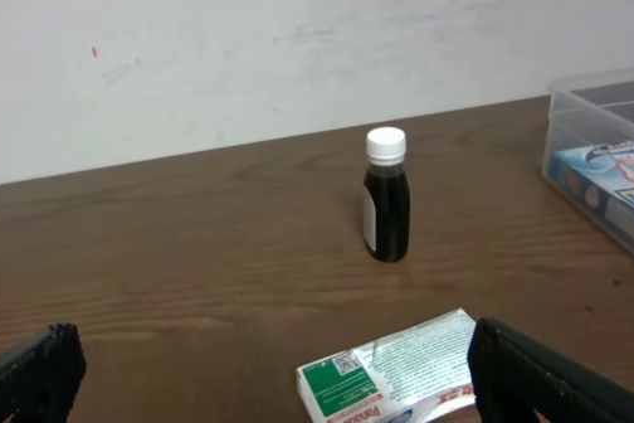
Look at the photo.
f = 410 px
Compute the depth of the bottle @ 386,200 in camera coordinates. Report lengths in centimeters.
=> 32.9 centimeters
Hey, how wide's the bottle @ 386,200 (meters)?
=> 0.035 meters
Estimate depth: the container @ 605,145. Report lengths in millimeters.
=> 329 millimeters
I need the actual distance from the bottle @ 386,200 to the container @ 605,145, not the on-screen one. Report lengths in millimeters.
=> 185 millimeters
